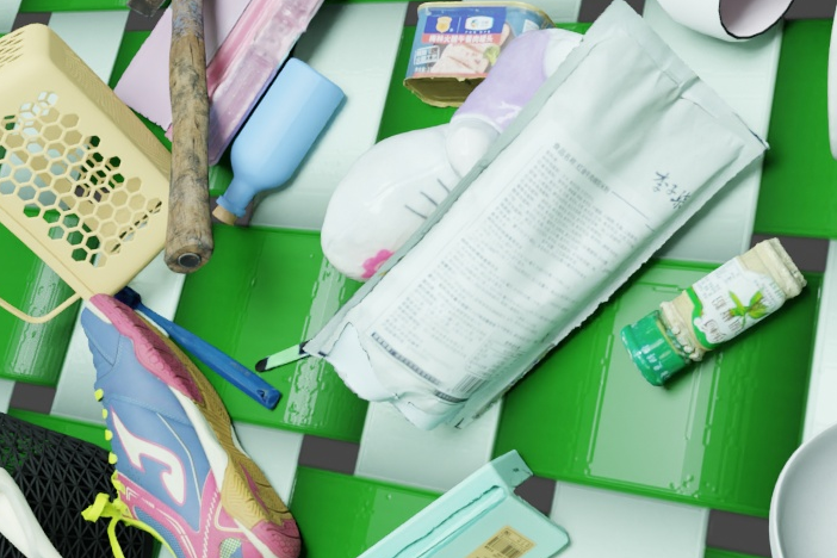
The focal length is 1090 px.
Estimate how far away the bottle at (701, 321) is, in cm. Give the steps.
Edge pixels: (633, 362), (792, 260)
Physical size: about 11.1 cm
Size in the image = sqrt((792 - 633)^2 + (362 - 260)^2) = 189 px
Depth = focal length * physical size / size in the image = 1090 * 11.1 / 189 = 64.0 cm
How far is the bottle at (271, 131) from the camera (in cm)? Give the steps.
Edge pixels: (320, 73), (220, 221)
Physical size: about 13.3 cm
Size in the image = sqrt((320 - 220)^2 + (221 - 73)^2) = 179 px
Depth = focal length * physical size / size in the image = 1090 * 13.3 / 179 = 81.0 cm
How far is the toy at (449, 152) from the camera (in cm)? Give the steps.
Edge pixels: (547, 28), (335, 269)
Physical size: about 20.2 cm
Size in the image = sqrt((547 - 335)^2 + (269 - 28)^2) = 321 px
Depth = focal length * physical size / size in the image = 1090 * 20.2 / 321 = 68.6 cm
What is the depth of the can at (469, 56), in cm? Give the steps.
Edge pixels: (416, 25), (554, 25)
Physical size: about 9.6 cm
Size in the image = 554 - 416 = 138 px
Depth = focal length * physical size / size in the image = 1090 * 9.6 / 138 = 75.8 cm
